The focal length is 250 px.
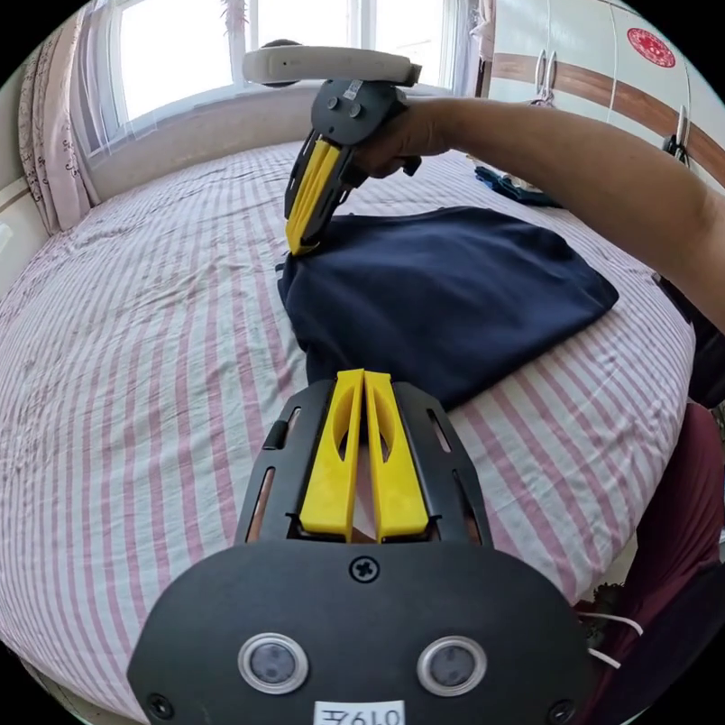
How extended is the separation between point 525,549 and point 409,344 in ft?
0.77

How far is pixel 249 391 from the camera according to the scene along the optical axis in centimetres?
26.1

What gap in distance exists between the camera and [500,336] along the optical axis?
29.2 centimetres

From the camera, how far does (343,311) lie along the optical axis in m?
0.29

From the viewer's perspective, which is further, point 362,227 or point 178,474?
point 362,227

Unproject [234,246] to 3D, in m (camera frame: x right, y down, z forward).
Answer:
(-0.266, -0.244, 0.460)

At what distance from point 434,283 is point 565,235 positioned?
2.087 ft

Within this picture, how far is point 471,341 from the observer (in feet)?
0.93

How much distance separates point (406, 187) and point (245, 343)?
693 millimetres

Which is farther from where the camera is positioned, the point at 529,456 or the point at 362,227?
the point at 362,227

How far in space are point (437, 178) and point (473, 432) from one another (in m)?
0.93

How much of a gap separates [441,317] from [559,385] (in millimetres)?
177

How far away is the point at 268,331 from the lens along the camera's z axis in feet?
1.03

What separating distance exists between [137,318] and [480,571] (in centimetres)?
52.3

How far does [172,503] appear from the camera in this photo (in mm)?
182

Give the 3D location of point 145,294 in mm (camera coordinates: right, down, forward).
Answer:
(-416, -136, 372)

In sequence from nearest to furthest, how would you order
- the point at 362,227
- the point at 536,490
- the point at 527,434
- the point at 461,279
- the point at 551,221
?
1. the point at 536,490
2. the point at 527,434
3. the point at 461,279
4. the point at 362,227
5. the point at 551,221

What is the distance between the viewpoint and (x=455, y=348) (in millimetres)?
274

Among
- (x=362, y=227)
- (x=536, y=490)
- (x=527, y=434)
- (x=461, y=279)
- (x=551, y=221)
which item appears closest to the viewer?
(x=536, y=490)

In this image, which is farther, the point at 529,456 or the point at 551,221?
the point at 551,221

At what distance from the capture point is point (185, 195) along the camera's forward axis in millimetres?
741

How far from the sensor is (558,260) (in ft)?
1.38

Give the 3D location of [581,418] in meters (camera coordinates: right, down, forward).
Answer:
(0.263, 0.064, 0.233)
